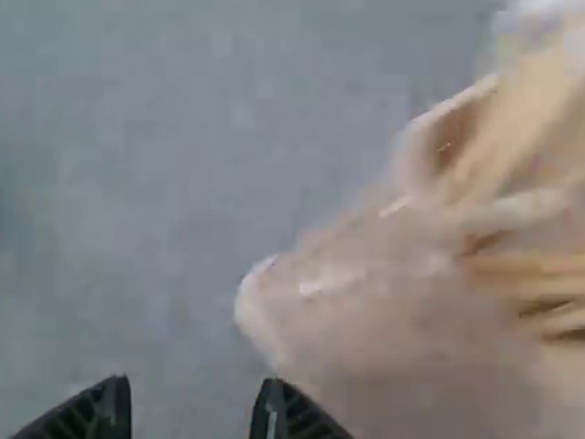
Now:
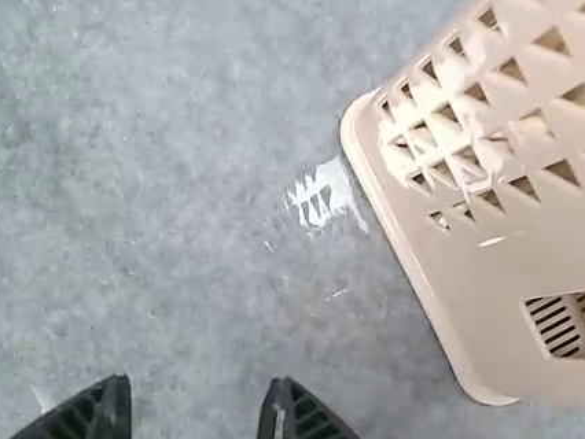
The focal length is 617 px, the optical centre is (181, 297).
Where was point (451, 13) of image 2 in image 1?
[329, 183]
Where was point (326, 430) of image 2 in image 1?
on the gripper
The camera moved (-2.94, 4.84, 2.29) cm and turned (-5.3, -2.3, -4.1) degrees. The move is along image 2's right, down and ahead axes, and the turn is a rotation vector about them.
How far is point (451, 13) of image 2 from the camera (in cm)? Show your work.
Same point in image 1: (329, 183)
Lens distortion: small
Without the rotation = (329, 183) rotated by (5.3, 2.3, 4.1) degrees = (369, 133)
Parallax in y = 133 - 13 = 120 px
Pixels from centre = 133 - 297 = -164 px
Depth = (focal length · move down - pixels from centre · move ahead) / parallax = (617 · 4.84 - (-164) · 2.29) / 120 = (2986.28 - (-375.56)) / 120 = 3361.84 / 120 = 28.0 cm
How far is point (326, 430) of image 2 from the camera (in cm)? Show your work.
Same point in image 1: it moves with the camera, so can't triangulate
Depth by eye ≈ 11.3 cm
